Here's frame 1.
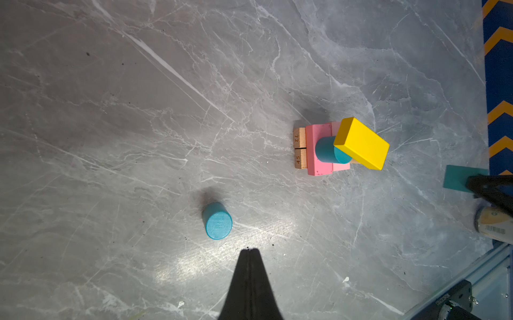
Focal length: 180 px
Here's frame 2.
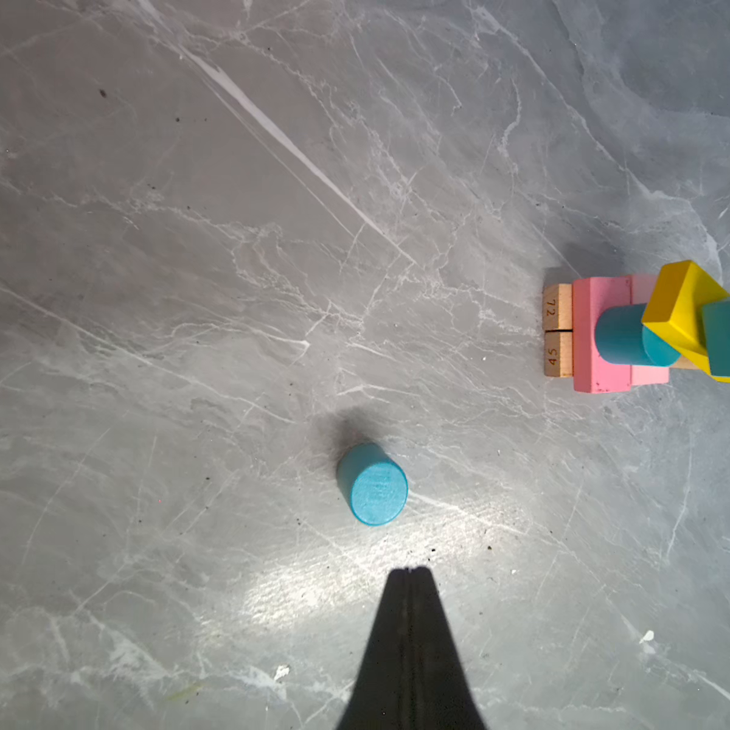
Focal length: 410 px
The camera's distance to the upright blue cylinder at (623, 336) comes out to 206 millimetres.
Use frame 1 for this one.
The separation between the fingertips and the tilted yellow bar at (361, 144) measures 161 millimetres.
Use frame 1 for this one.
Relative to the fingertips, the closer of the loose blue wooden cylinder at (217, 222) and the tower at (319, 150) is the loose blue wooden cylinder.
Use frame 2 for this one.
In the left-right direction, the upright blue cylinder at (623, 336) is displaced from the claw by 111 millimetres right.
